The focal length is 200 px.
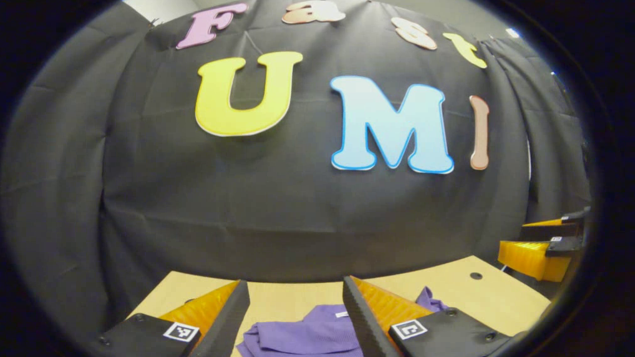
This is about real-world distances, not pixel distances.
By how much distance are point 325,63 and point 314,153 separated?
1.174 ft

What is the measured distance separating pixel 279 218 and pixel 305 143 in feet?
0.799

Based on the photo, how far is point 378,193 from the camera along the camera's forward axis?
54.3 cm

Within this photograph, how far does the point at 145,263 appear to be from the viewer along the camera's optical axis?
48.6cm

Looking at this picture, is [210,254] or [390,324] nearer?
[390,324]

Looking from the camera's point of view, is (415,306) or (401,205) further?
(401,205)

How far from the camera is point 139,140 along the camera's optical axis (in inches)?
19.82

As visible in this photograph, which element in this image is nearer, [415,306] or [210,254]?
[415,306]

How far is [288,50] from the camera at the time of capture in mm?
563

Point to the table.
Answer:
(495, 296)

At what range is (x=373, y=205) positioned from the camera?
0.542 metres

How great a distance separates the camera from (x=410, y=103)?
1.813 feet

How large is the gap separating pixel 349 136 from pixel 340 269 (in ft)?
1.441

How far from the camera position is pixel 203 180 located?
20.23 inches

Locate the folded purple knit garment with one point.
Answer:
[305, 354]

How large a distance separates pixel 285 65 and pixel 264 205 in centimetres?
51.4

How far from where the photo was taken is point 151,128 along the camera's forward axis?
0.510 meters

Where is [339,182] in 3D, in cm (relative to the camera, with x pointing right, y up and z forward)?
(5.9, -1.2, 53.9)

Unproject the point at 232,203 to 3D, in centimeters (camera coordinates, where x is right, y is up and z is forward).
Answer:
(-23.7, -7.7, 51.8)
